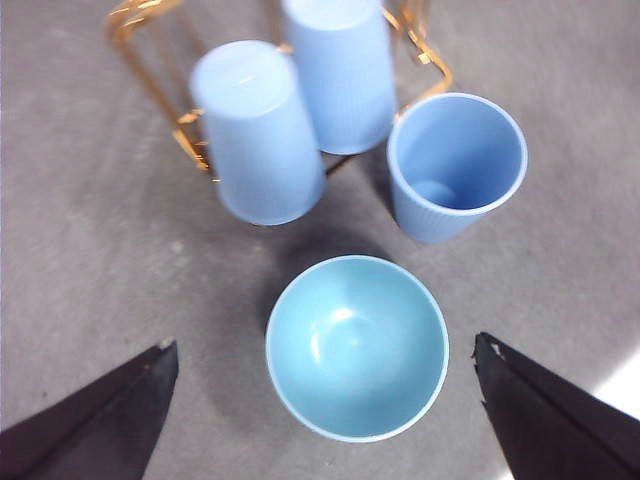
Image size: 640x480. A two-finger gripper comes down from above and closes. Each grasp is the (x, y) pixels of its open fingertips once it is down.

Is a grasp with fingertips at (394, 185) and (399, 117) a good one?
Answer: No

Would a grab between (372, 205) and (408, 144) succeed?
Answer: No

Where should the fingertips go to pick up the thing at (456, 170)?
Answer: [[407, 241], [444, 198]]

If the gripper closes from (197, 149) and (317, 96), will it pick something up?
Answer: Yes

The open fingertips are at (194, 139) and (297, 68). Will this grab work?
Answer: Yes

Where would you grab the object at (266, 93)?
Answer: [[192, 147], [322, 104]]

